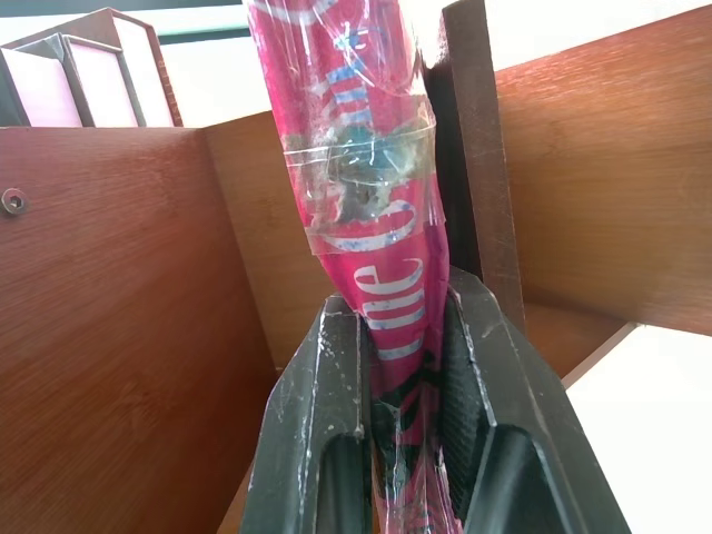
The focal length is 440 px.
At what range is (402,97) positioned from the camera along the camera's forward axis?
2.46 inches

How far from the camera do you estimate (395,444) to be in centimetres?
7.9

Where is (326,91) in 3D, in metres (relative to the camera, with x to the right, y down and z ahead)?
(-0.004, -0.025, 0.062)

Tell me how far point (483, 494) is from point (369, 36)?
6.7 centimetres

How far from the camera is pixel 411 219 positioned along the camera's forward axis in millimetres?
65

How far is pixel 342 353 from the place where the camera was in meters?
0.066

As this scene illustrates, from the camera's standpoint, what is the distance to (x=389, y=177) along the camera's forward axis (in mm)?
63

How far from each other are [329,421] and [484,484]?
0.080 ft

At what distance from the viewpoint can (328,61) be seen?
61 millimetres

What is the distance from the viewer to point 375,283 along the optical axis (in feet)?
0.221

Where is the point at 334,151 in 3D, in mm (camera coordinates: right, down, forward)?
(-3, -17, 63)

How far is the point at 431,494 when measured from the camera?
0.282 ft

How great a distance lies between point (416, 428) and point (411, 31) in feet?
0.215

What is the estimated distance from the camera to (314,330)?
7.1cm

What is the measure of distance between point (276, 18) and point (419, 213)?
0.035 metres

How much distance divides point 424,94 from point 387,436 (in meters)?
0.058

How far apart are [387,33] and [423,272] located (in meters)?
0.035

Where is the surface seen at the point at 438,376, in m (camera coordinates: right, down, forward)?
(0.014, 0.019, 0.076)
